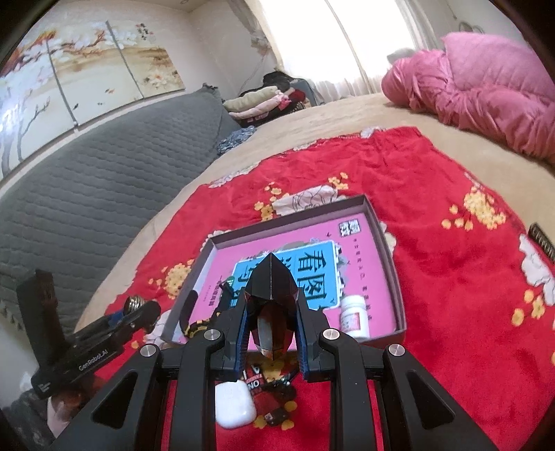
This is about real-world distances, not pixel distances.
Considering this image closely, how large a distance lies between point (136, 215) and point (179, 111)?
2.788ft

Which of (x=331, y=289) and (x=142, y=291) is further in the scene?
(x=142, y=291)

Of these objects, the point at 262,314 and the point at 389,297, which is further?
the point at 389,297

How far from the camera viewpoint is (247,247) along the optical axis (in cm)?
38.6

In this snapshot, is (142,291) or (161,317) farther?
(142,291)

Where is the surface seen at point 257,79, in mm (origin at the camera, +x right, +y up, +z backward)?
(-202, 2019, -2189)

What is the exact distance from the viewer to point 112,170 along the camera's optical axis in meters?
0.714

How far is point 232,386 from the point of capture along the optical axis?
0.624ft

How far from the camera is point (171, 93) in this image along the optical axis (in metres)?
1.355

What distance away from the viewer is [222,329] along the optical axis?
0.269ft

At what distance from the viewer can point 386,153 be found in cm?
43.8

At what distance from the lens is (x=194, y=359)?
2.39 inches

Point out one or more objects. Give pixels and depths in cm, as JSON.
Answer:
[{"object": "red card", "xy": [258, 382], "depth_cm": 19.1}, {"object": "small white bottle", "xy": [353, 317], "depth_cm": 17.6}]

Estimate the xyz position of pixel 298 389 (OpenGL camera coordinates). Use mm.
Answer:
(25, -151, -174)

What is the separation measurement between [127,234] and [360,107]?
134.6 centimetres

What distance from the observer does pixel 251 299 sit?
9.7 centimetres

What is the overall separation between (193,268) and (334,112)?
1156 mm

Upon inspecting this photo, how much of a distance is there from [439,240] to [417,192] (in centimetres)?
12.7
